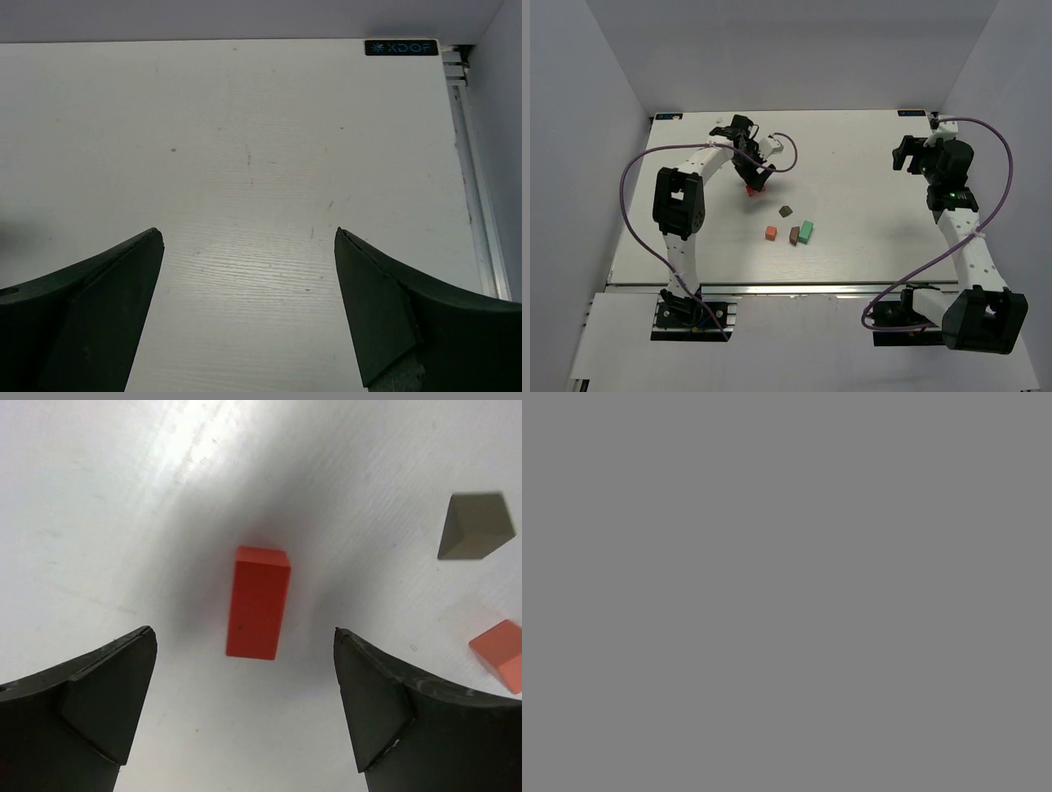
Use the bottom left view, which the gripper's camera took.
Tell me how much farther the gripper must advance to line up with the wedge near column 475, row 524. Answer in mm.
59
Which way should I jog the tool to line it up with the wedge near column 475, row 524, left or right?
right
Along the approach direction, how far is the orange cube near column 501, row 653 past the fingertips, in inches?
0.8
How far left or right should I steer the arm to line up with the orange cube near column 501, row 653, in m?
right by 0.161
